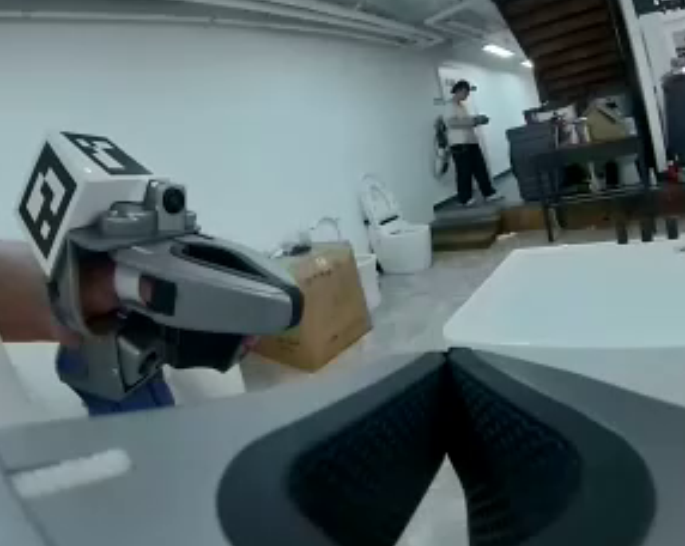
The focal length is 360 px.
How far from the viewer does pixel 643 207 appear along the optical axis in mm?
2622

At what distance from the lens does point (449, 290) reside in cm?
288.3

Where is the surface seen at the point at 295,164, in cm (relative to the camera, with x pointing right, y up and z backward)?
(-44.1, 94.7, -321.6)

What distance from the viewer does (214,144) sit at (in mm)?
2739

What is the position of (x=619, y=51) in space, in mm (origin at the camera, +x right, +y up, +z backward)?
(3527, 2813, -3219)

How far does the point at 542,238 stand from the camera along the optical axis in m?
3.235

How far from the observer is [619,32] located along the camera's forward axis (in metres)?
2.923

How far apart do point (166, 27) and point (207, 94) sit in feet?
1.993

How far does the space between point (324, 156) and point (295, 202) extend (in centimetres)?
56.5

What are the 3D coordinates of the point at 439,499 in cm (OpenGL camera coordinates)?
(29.6, -82.2, -123.1)

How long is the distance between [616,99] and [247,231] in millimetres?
4197

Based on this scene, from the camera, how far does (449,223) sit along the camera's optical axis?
4.124m

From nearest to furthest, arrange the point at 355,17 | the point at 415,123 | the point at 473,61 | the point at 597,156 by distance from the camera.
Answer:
the point at 597,156, the point at 355,17, the point at 415,123, the point at 473,61

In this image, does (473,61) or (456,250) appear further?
(473,61)

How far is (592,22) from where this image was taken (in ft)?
9.698

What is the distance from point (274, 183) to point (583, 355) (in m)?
2.765

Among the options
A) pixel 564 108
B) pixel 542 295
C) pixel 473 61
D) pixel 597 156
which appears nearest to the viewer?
pixel 542 295

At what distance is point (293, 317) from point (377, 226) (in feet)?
11.455

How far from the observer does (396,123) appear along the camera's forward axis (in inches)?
160.86

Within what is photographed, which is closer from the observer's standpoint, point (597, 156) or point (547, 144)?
point (597, 156)

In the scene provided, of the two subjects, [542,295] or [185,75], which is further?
[185,75]

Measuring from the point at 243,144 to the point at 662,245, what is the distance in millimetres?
2898

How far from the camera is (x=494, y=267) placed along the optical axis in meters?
3.001
